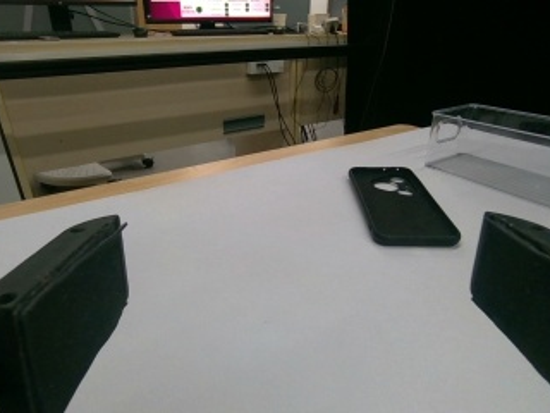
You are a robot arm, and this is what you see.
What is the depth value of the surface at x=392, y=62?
roughly 1383 millimetres

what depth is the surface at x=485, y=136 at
roughly 441 millimetres

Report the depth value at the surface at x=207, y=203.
roughly 401 millimetres

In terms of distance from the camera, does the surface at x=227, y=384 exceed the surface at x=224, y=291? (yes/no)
no

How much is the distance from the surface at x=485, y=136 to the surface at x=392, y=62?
roughly 1060 millimetres

